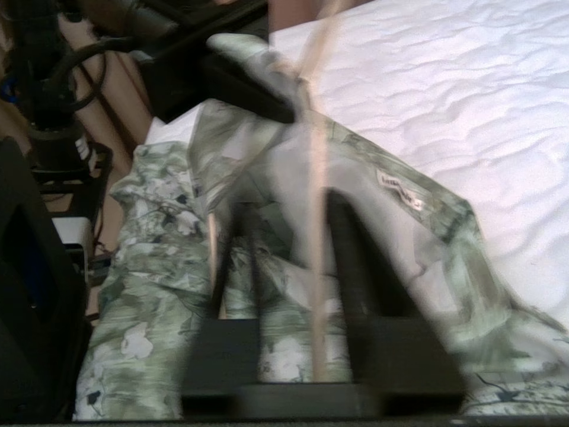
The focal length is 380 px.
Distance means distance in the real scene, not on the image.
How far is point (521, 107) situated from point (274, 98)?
39.8cm

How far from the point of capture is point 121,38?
0.929 feet

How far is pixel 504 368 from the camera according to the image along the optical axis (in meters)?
0.247

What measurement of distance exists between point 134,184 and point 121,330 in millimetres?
265

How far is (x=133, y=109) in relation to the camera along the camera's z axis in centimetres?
149.8

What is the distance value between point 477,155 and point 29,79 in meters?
0.596

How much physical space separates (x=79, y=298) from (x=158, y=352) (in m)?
0.191

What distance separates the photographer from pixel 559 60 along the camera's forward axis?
532 millimetres

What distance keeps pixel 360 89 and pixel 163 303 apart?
44.0 centimetres

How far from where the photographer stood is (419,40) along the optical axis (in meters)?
0.673

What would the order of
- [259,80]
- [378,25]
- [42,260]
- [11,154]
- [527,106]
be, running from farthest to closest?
[378,25] > [527,106] > [42,260] > [11,154] > [259,80]

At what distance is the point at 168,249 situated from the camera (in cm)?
45.5

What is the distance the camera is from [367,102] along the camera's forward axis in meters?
0.587

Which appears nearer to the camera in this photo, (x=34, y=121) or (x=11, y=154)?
(x=11, y=154)

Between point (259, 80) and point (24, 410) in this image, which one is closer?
point (259, 80)

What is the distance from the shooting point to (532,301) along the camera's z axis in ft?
1.046

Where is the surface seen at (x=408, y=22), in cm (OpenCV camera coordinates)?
(23.2, -36.0, 73.4)

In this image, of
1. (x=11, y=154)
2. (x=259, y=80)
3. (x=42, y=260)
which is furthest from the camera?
(x=42, y=260)

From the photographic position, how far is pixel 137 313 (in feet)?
1.350

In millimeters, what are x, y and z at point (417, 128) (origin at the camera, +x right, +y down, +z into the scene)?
(174, -112, 515)

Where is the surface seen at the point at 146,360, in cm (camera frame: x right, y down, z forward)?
(-13.8, 14.8, 37.3)

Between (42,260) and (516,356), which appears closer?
(516,356)

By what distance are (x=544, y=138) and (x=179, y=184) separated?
45.9 cm
